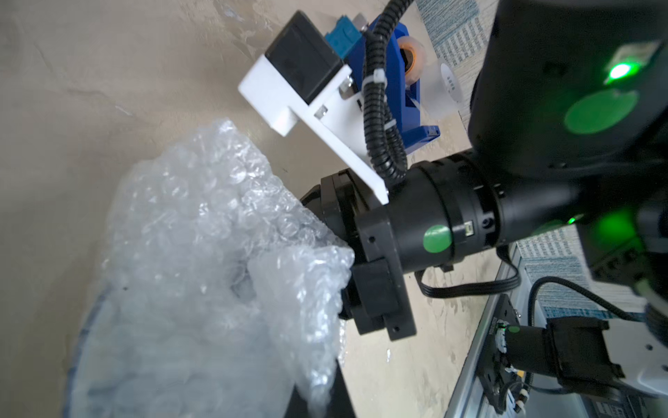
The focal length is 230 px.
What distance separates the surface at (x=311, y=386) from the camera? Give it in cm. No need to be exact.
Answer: 7
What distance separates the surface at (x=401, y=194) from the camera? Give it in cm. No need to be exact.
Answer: 12
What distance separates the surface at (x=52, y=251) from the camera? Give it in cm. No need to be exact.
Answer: 11
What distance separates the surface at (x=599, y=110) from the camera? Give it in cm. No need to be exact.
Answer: 8
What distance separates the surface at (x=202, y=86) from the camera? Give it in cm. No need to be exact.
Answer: 17
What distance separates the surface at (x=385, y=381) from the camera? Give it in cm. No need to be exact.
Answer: 22
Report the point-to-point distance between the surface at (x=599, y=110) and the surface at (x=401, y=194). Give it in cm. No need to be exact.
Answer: 7
